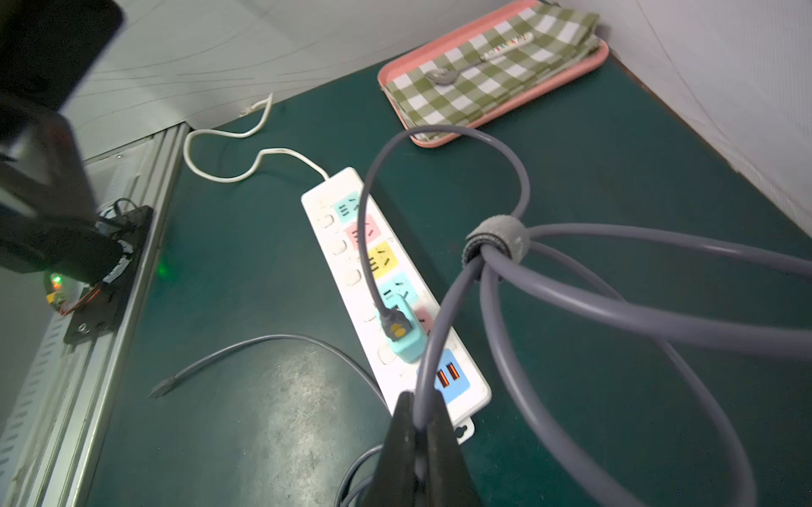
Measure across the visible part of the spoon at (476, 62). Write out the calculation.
Physical size ≈ 17.4 cm
Edges: (430, 81), (530, 42)
Size in pixels = √((530 − 430)² + (81 − 42)²) = 107 px
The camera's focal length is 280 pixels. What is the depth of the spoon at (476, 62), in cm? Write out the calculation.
Distance = focal length × physical size ÷ size in pixels = 280 × 17.4 ÷ 107 = 45.5 cm
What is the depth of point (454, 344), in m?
0.25
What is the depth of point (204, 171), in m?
0.50
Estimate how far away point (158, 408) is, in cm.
30.7
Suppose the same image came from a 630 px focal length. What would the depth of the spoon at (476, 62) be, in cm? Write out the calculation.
Distance = focal length × physical size ÷ size in pixels = 630 × 17.4 ÷ 107 = 102.4 cm
